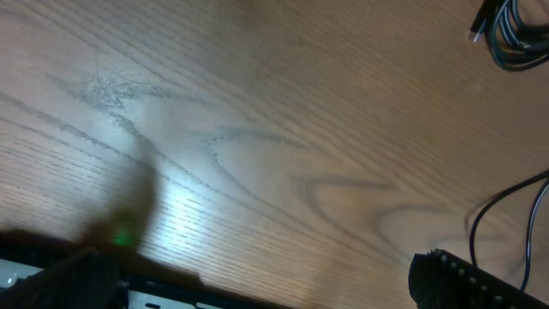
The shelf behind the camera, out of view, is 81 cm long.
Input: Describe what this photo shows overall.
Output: A brown wood-grain surface fills most of the view, with a bright reflection and a small green glow near the lower left. Dark cable lies along the right side, bundled up in the top corner. Black parts poke in at the bottom edge, next to a dark-and-white object at the lower left.
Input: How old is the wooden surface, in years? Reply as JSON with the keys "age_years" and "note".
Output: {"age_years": null, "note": "The photo can't show how old the surface is."}
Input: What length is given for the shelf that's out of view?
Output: 81 cm
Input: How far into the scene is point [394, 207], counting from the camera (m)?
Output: 0.366
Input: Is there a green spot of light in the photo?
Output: Yes, there is a small green spot of light.
